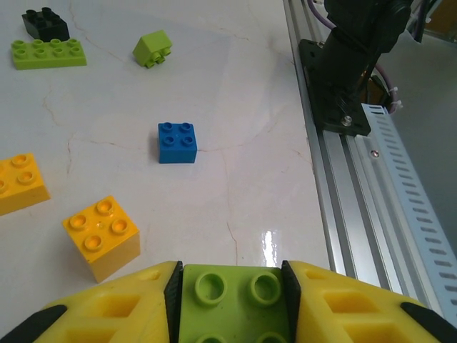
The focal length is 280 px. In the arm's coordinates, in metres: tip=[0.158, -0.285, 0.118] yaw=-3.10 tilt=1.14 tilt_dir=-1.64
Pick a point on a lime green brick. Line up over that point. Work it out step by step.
Lime green brick: at (232, 300)
Spot straight below the gripper: (233, 275)
Gap right in the picture ~ -0.002 m
Gap up in the picture ~ -0.010 m
Picture right, in the arm's axes = (cos(yaw), sin(yaw)) = (cos(-3.10), sin(-3.10)) = (-0.999, -0.042)
Picture up, in the arm's axes = (-sin(yaw), cos(yaw)) = (0.042, -0.999)
Move = gap right * picture right + gap up * picture up = -0.002 * (-0.999, -0.042) + (-0.010) * (0.042, -0.999) = (0.002, 0.010) m
New position = tip + move = (0.158, -0.285) + (0.002, 0.010) = (0.160, -0.275) m
Distance to move = sqrt(0.002**2 + 0.010**2) = 0.010 m
Already lined up (within 0.02 m)? 0.010 < 0.02, so yes
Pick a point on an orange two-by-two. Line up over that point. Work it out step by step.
Orange two-by-two: at (102, 236)
Spot straight below the gripper: (233, 275)
Gap right in the picture ~ -0.061 m
Gap up in the picture ~ 0.041 m
Picture right, in the arm's axes = (cos(yaw), sin(yaw)) = (cos(-3.10), sin(-3.10)) = (-0.999, -0.042)
Picture up, in the arm's axes = (-sin(yaw), cos(yaw)) = (0.042, -0.999)
Move = gap right * picture right + gap up * picture up = -0.061 * (-0.999, -0.042) + 0.041 * (0.042, -0.999) = (0.063, -0.038) m
New position = tip + move = (0.158, -0.285) + (0.063, -0.038) = (0.221, -0.323) m
Distance to move = sqrt(0.063**2 + (-0.038)**2) = 0.074 m
Already lined up (within 0.02 m)? 0.074 >= 0.02, so no
